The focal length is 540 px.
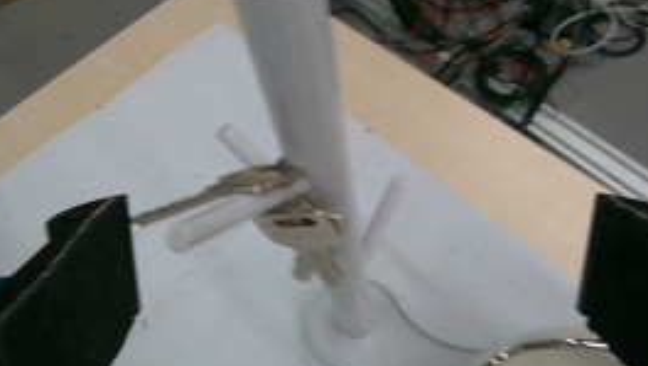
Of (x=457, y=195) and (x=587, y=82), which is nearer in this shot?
(x=457, y=195)

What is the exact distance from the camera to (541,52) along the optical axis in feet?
4.221

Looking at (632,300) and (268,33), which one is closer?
(632,300)

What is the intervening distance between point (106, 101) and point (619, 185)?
1.014 m

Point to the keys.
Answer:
(273,207)

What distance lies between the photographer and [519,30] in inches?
51.42

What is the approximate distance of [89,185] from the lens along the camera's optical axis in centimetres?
41.4

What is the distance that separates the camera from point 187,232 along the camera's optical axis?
0.417 ft

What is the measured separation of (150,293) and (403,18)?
1150 mm

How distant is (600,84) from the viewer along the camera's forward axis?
4.059ft

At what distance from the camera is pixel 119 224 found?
0.286ft

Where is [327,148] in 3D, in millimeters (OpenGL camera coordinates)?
(1, 10, -150)

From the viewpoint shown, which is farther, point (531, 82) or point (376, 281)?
point (531, 82)

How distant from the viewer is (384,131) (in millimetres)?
423

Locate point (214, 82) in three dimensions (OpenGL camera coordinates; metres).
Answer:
(-0.094, 0.086, -0.458)

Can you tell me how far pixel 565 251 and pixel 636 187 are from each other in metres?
0.871

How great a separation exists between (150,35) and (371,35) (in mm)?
965

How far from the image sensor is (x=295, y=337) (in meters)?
0.331

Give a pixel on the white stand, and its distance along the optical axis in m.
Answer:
(303, 128), 0.139 m
